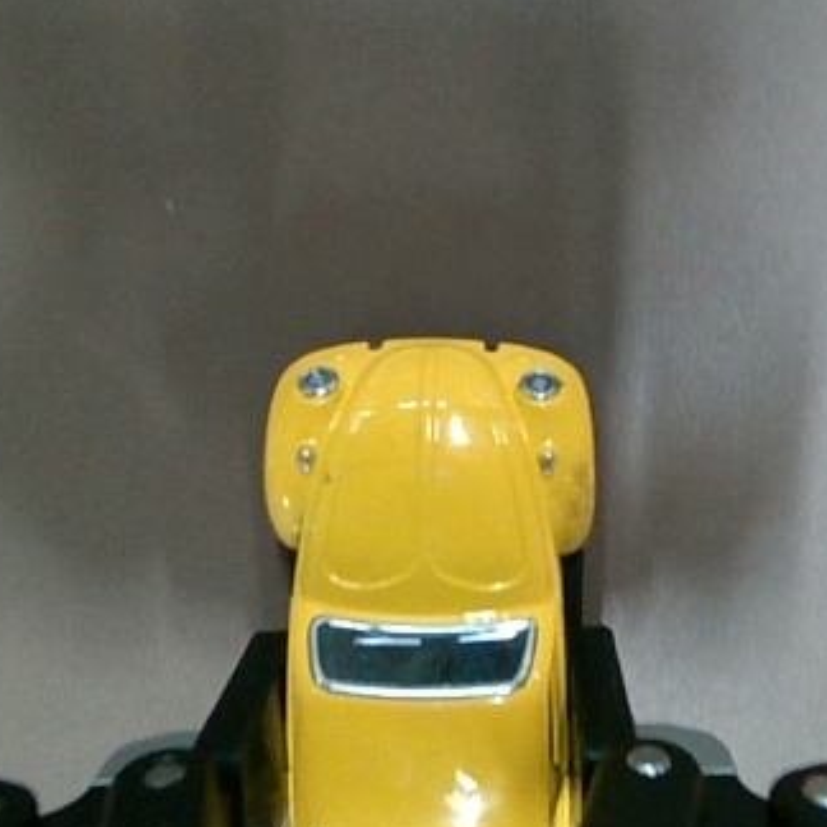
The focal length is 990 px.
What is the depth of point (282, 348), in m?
0.149
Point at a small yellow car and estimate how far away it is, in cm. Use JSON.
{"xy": [432, 458], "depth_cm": 12.6}
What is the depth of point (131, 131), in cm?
14.3
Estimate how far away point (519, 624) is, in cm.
12.2
